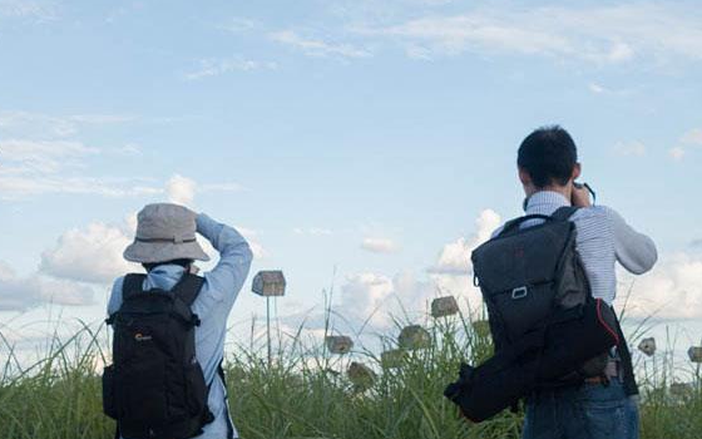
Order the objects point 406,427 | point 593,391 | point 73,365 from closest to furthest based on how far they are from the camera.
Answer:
point 593,391 < point 406,427 < point 73,365

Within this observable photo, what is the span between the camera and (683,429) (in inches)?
248

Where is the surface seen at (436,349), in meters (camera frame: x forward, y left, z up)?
(6.77, -0.47, -0.71)

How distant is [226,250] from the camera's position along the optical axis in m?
4.58

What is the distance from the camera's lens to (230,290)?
14.7ft

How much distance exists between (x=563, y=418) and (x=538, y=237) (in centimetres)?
63

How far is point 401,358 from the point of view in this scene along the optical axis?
21.9 feet

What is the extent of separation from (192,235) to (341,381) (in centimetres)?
254

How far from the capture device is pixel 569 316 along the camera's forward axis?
4201mm

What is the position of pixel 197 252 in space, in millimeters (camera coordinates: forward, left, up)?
(4541, 557, -122)

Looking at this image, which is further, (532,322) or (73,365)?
(73,365)

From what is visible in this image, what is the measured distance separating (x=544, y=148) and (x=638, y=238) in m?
0.47

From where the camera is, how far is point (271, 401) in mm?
6617

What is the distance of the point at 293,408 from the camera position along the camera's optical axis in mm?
6582

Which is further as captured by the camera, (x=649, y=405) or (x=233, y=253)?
(x=649, y=405)

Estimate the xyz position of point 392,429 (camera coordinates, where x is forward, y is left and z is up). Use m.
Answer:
(5.69, -0.19, -0.97)

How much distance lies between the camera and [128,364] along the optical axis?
4264 millimetres

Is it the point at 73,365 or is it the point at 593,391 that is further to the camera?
the point at 73,365

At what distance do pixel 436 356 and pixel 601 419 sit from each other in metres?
2.53

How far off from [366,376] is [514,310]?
2.52 metres

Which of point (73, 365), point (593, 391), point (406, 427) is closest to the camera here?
point (593, 391)

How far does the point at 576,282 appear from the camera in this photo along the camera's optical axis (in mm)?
4275

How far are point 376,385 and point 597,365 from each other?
247 centimetres
